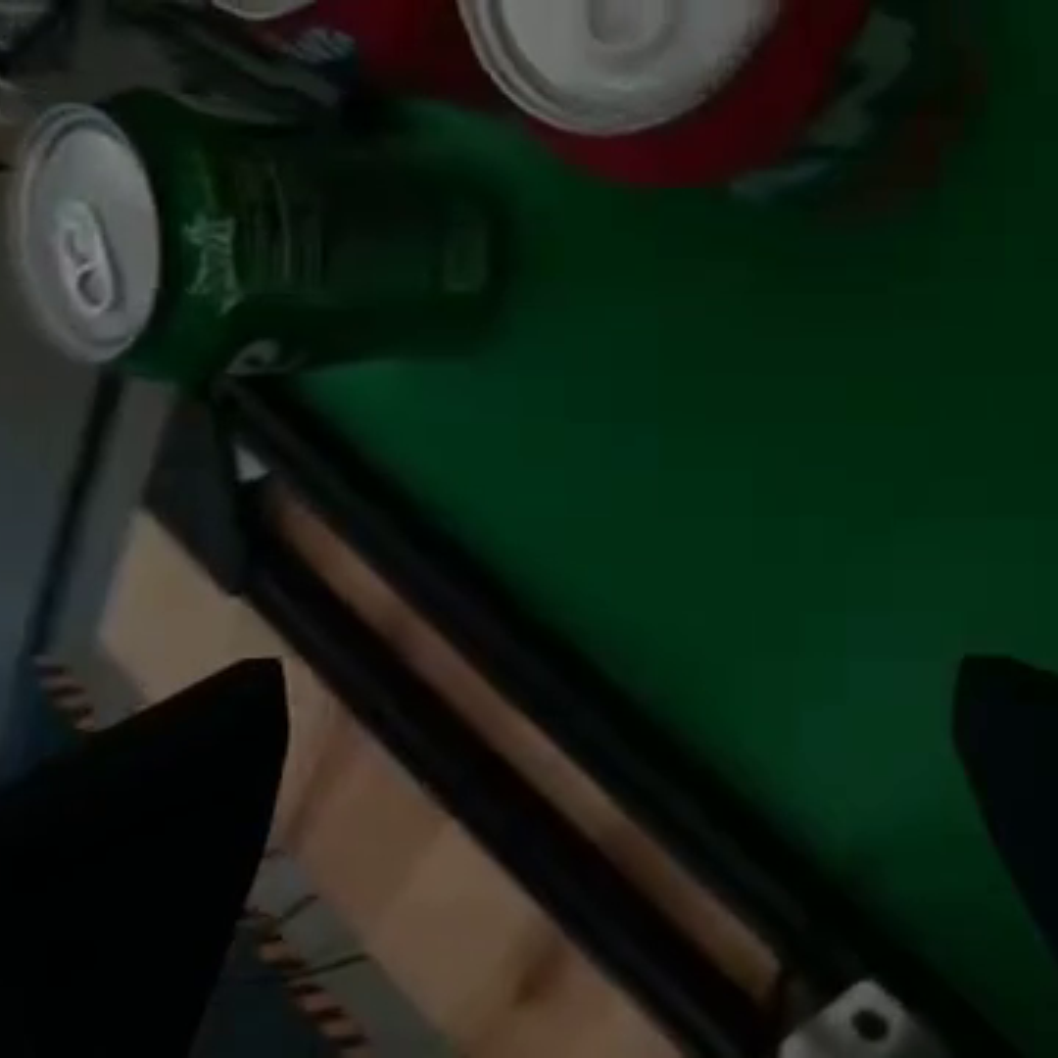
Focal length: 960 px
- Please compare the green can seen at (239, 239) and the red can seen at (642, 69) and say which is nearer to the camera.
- the red can
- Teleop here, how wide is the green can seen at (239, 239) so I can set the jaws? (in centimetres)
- 5.7 cm
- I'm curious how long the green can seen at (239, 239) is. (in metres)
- 0.134 m
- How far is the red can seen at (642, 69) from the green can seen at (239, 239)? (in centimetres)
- 10.7 cm
